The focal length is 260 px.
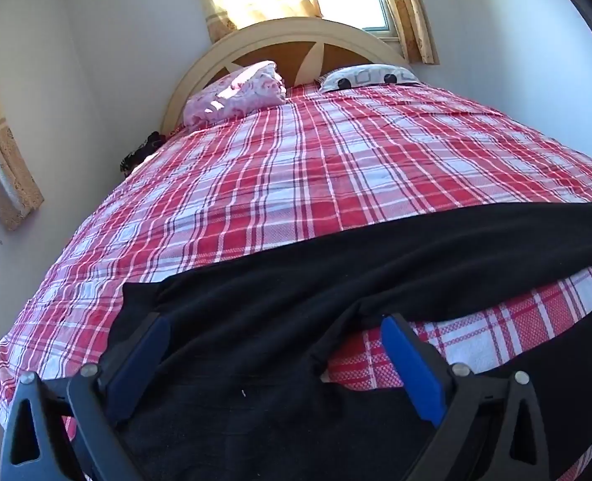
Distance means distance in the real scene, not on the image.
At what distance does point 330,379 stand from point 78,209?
1.742m

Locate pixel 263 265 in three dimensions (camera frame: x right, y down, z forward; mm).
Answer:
(-36, 28, 283)

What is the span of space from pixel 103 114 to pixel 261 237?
207.4cm

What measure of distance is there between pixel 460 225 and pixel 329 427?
237 mm

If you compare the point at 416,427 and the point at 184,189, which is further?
the point at 184,189

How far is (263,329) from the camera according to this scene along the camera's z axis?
0.724 feet

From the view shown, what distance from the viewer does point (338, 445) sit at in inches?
4.84

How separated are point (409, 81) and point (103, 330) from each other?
61.53 inches

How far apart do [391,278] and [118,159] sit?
2169 mm

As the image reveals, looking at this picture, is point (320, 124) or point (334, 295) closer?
point (334, 295)

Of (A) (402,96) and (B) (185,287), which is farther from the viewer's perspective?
(A) (402,96)

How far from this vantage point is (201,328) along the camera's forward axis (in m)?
0.229

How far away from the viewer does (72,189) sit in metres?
1.130

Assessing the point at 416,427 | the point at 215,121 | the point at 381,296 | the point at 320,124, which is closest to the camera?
the point at 416,427

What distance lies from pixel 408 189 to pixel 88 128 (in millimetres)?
2056

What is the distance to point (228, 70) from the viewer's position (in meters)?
1.363

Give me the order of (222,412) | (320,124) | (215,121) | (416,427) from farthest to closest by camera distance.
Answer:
(215,121), (320,124), (222,412), (416,427)

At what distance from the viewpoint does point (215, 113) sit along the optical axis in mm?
1085

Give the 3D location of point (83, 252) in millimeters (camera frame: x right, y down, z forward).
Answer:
(-478, 27, 431)

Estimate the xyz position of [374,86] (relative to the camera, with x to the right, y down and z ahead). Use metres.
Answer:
(0.430, -0.806, 1.124)

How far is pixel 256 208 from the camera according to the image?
384mm

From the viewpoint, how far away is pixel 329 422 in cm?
13.7

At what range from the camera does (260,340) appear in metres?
0.211
